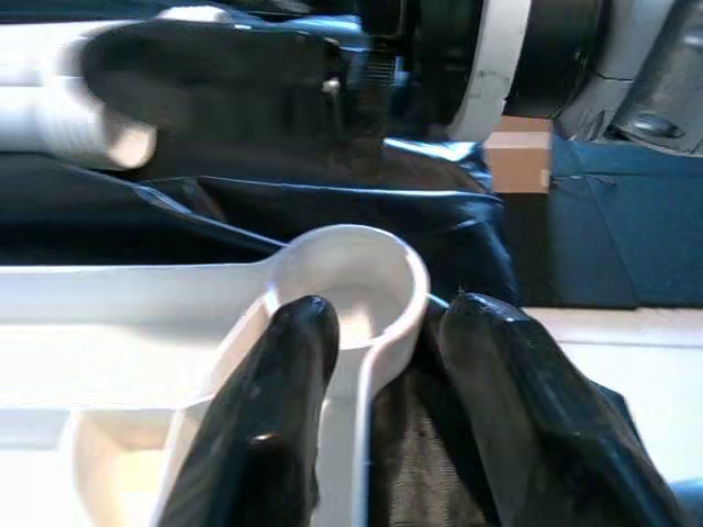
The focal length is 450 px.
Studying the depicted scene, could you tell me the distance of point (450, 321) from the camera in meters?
0.097

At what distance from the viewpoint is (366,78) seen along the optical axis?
0.343ft

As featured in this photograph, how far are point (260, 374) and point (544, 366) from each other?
1.66 inches

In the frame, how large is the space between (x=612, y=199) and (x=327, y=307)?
939mm

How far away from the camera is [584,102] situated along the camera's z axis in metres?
0.106

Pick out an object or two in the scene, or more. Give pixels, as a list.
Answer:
- round leg socket (368, 290)

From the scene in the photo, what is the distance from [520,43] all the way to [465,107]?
0.060 feet

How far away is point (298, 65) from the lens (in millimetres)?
103

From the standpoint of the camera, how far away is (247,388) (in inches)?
2.58

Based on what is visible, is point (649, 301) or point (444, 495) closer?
point (444, 495)

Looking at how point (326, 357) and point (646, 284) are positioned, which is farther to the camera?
point (646, 284)

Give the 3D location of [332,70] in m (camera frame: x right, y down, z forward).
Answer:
(-0.006, -0.044, 0.102)

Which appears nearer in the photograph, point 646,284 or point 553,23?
point 553,23

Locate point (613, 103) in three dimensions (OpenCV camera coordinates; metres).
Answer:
(0.060, -0.037, 0.104)

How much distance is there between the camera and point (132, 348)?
157mm

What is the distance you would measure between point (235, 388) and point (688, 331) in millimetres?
946

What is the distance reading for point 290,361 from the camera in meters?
0.071

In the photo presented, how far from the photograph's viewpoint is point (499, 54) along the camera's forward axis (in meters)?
0.096
